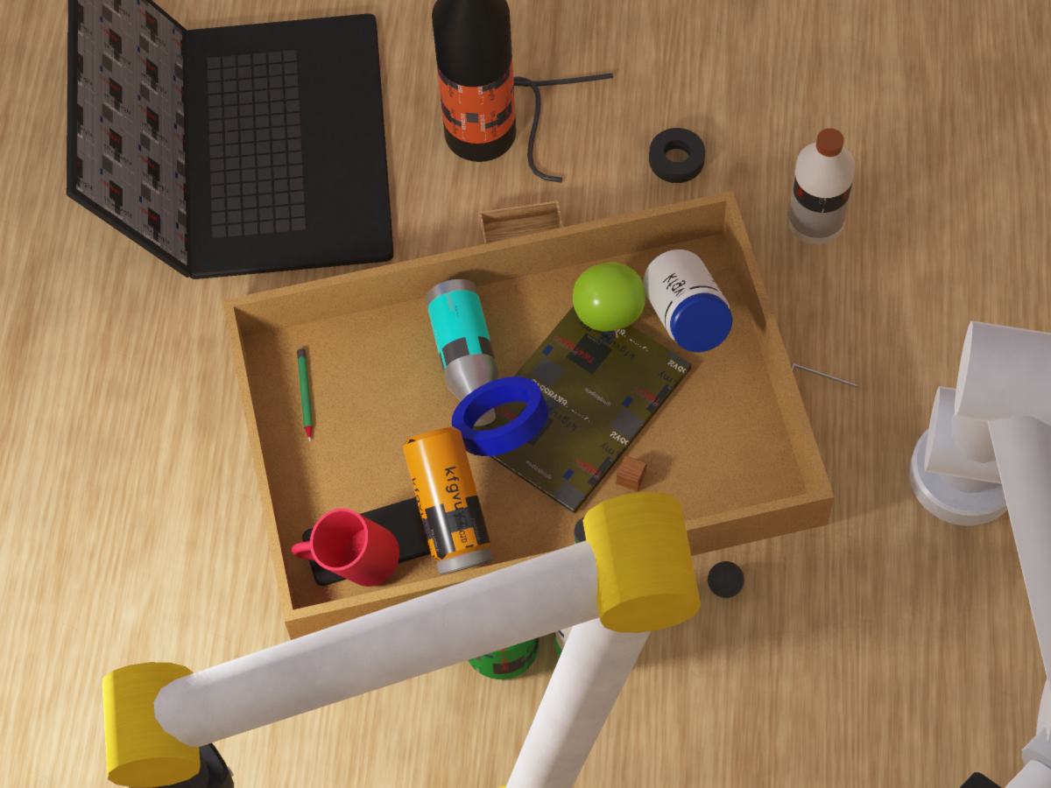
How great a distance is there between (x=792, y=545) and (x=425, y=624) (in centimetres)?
86.1

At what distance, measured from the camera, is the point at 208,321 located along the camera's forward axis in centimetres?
248.0

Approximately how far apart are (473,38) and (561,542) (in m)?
0.568

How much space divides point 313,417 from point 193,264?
249 mm

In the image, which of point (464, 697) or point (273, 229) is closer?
point (464, 697)

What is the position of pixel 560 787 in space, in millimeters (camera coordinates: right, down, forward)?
(31, 349, 1879)

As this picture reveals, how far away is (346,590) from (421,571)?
85mm

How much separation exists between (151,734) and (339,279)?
879mm

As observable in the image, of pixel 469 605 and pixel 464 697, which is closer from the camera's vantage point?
pixel 469 605

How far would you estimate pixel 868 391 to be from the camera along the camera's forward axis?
2.415 meters

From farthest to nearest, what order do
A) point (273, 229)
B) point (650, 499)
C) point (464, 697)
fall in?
1. point (273, 229)
2. point (464, 697)
3. point (650, 499)

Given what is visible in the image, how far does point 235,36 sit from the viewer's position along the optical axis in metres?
2.652

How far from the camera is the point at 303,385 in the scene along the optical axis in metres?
2.423

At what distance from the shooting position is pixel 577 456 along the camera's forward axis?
93.37 inches

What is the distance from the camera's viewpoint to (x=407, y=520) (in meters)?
2.345

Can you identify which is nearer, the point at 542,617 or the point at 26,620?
the point at 542,617

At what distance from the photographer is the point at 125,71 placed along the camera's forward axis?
2.496 metres

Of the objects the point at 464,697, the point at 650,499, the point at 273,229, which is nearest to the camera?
the point at 650,499

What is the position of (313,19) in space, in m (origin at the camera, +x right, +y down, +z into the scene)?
(-0.265, -0.470, 2.661)

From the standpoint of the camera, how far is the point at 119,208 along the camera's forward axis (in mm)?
2395

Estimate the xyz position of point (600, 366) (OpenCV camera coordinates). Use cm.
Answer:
(8.6, -3.2, 242.3)

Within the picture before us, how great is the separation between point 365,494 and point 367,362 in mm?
167

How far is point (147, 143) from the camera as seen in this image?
249.3cm
